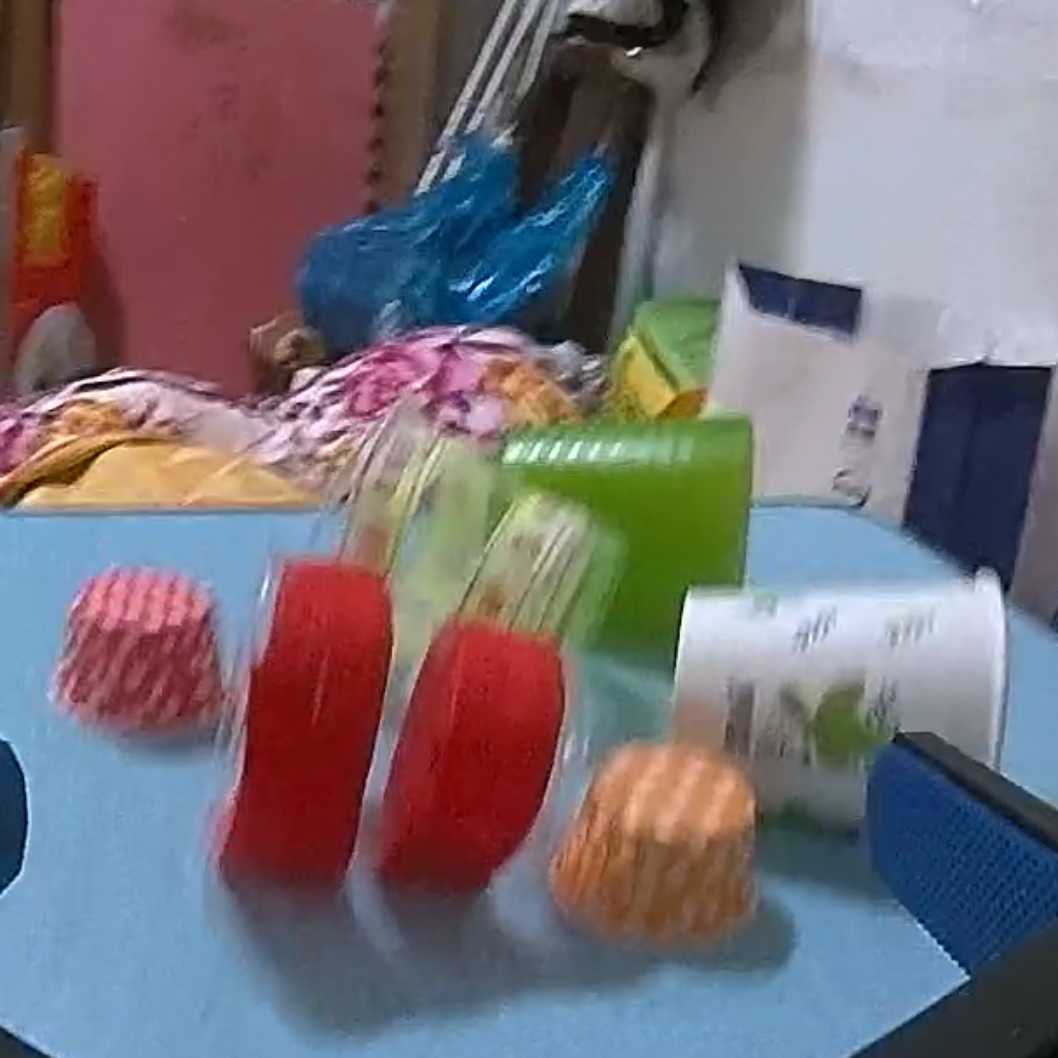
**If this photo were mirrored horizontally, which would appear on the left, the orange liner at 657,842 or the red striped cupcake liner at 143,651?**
The orange liner

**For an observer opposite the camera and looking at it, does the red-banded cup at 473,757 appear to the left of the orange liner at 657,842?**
No

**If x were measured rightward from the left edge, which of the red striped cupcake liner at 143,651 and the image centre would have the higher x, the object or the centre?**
The centre

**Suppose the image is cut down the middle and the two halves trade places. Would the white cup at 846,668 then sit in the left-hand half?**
Yes

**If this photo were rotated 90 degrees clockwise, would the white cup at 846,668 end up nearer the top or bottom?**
Bottom

